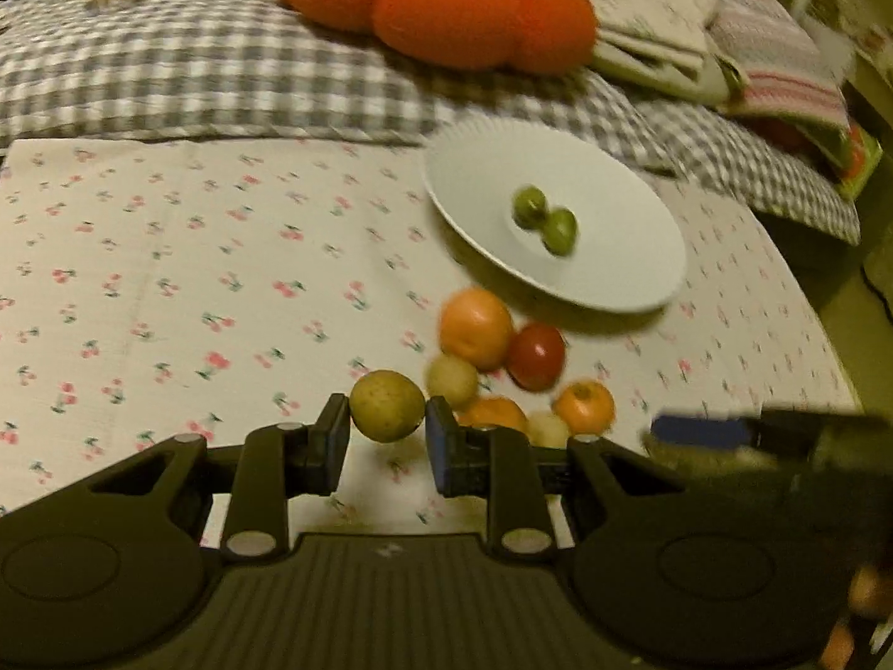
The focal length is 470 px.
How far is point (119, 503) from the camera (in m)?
0.06
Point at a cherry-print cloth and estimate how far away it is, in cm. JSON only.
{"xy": [127, 294], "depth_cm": 25.1}
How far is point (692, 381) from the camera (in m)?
0.27
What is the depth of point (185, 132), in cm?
34.3
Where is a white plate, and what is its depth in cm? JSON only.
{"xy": [626, 263], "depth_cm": 31.7}
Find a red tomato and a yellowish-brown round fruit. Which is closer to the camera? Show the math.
Red tomato: pixel (535, 360), depth ≈ 24.1 cm
Yellowish-brown round fruit: pixel (385, 402), depth ≈ 14.4 cm
Depths: 14.4 < 24.1
Answer: yellowish-brown round fruit
